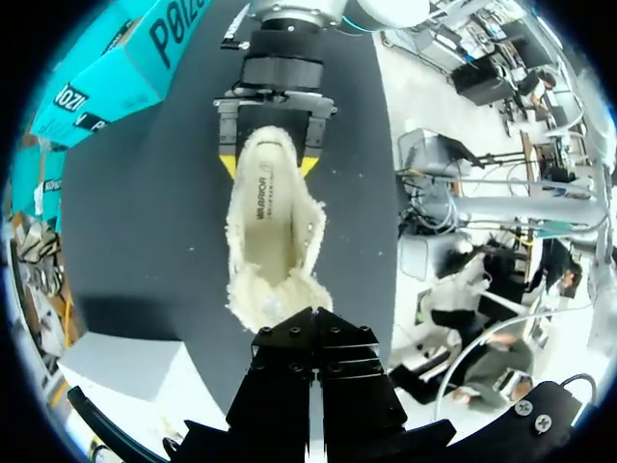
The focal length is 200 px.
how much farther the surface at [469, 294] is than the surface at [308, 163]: 1.31 metres
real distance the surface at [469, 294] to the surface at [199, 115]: 2.30 metres
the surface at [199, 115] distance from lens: 0.22 metres
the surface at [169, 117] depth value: 0.21 metres
